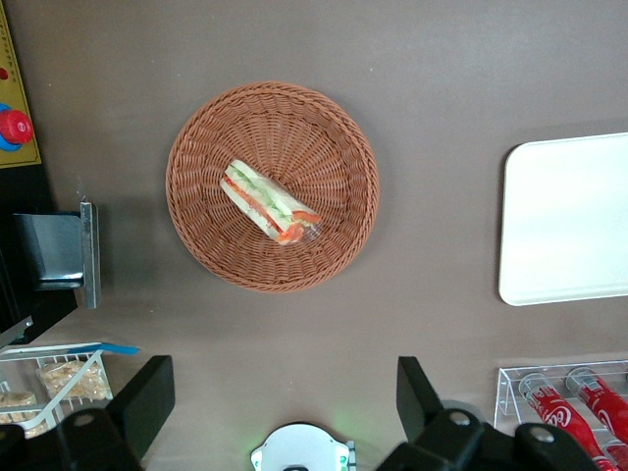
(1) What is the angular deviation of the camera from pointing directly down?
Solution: 18 degrees
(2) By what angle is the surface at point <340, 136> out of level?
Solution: 64 degrees
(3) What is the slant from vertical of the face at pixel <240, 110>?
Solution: 31 degrees
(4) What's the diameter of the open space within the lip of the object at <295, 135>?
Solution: 27.3 centimetres
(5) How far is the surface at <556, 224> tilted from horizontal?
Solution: 1 degree
